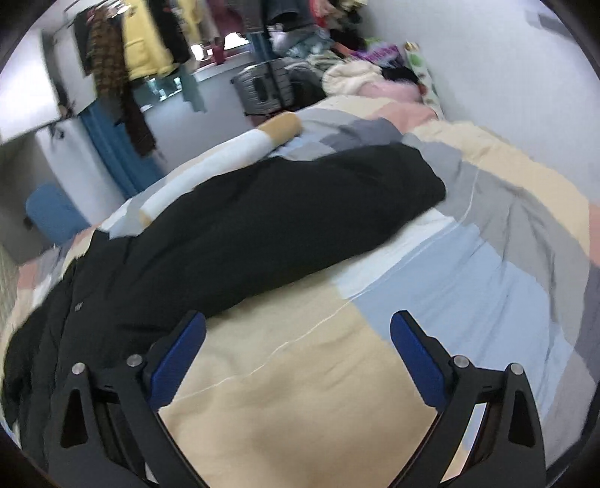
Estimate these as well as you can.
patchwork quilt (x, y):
(469,293)
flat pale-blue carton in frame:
No.
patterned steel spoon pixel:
No patterned steel spoon in this image.
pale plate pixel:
Not found.
